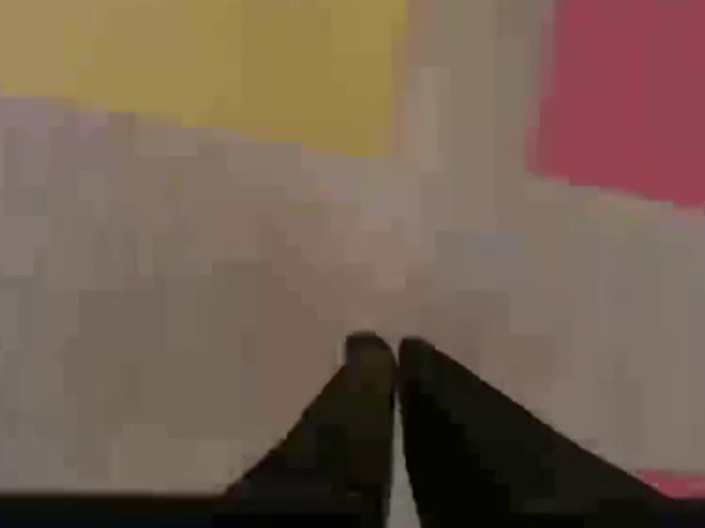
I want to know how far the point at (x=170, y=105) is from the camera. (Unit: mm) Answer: 166mm
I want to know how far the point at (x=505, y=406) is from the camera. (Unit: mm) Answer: 76mm
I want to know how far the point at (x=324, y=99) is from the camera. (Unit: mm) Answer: 172mm
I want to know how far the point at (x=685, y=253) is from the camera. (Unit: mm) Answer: 188mm
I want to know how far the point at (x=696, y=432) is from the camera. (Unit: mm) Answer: 191mm
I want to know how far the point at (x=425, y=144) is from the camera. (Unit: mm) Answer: 176mm
